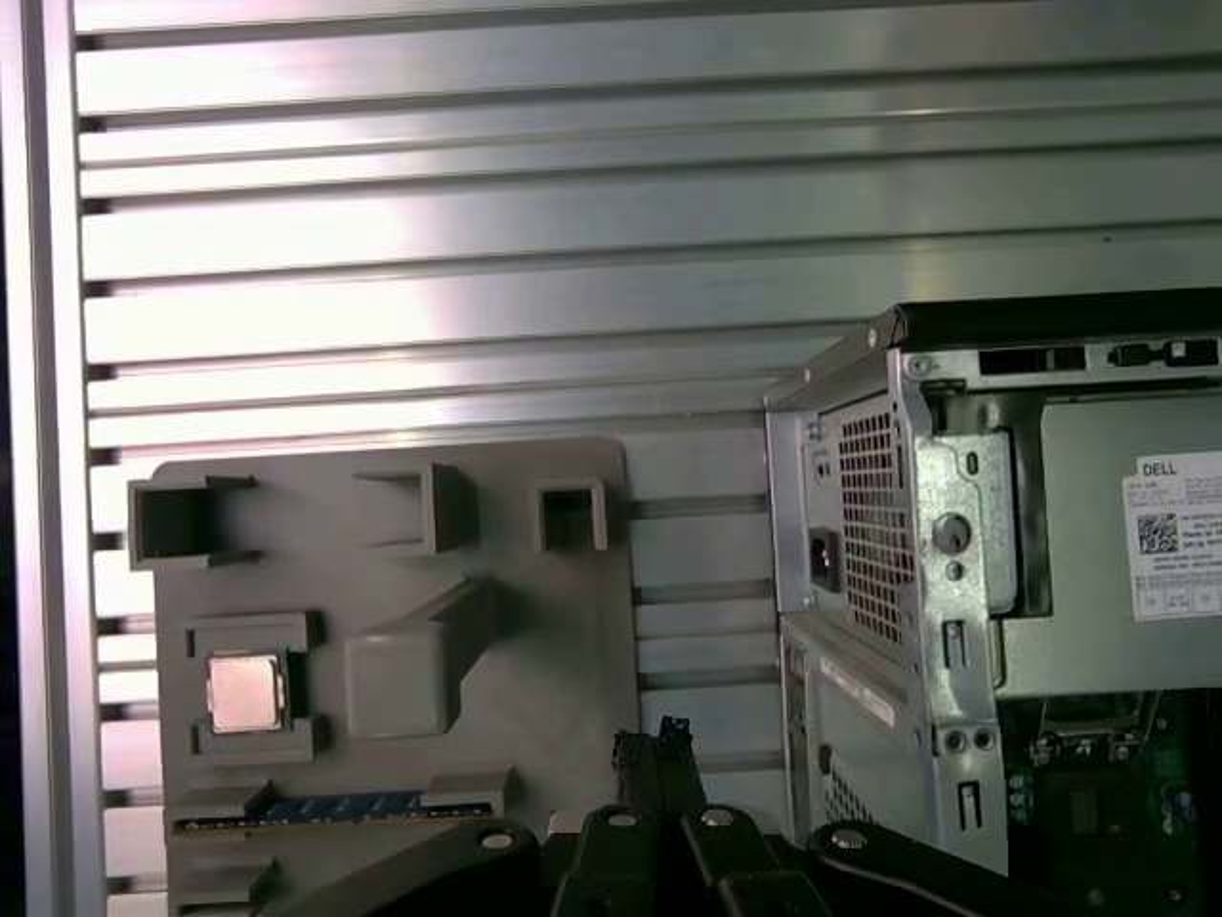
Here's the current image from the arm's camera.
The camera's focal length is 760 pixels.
For a 8 cm opening, is the small square silver-topped cpu narrow enough?
[1] No
[2] Yes
Answer: [2]
From this vantage point, how far off is the small square silver-topped cpu?
[1] 33.2 cm
[2] 17.2 cm
[3] 8.9 cm
[4] 4.6 cm
Answer: [1]
